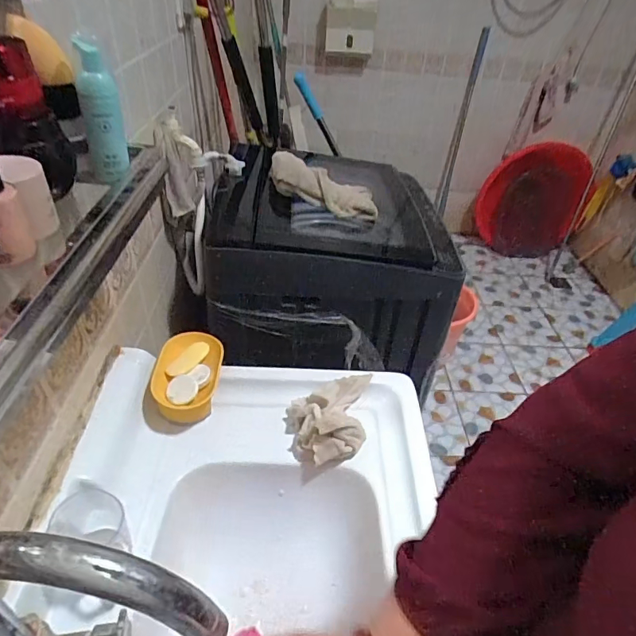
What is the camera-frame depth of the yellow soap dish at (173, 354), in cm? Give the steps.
Opposite edges: (186, 332), (186, 424)
Actual size across the line of sight ~ 14.5 cm
Apparent size = 424 - 332 = 92 px
Focal length ~ 450 px
Depth = focal length * actual size / apparent size = 450 * 14.5 / 92 = 70.9 cm
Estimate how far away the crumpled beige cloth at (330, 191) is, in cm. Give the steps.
Opposite edges: (271, 165), (378, 215)
Actual size across the line of sight ~ 25.9 cm
Apparent size = sqrt((378 - 271)**2 + (215 - 165)**2) = 118 px
Depth = focal length * actual size / apparent size = 450 * 25.9 / 118 = 98.8 cm
